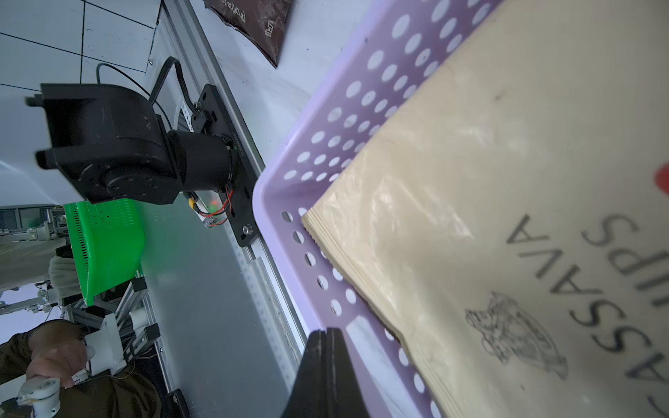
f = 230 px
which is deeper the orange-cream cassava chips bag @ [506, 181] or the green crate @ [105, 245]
green crate

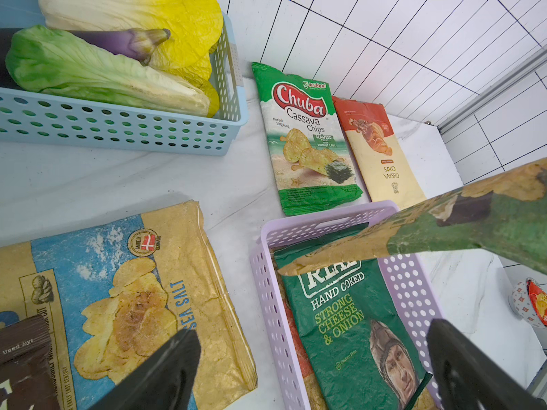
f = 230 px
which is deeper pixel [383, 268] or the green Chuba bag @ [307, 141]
green Chuba bag @ [307, 141]

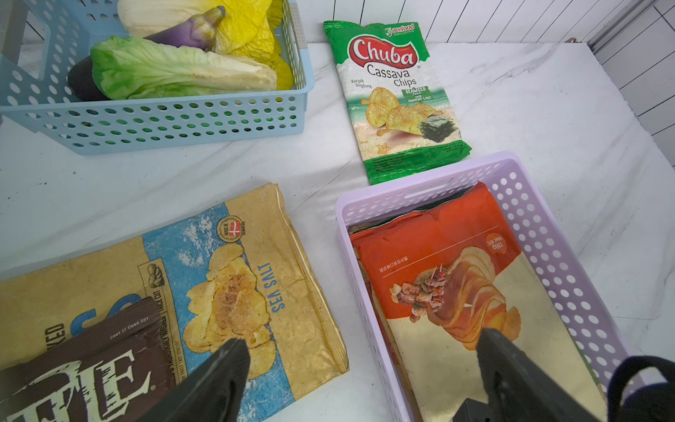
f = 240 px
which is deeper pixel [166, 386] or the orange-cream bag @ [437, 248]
orange-cream bag @ [437, 248]

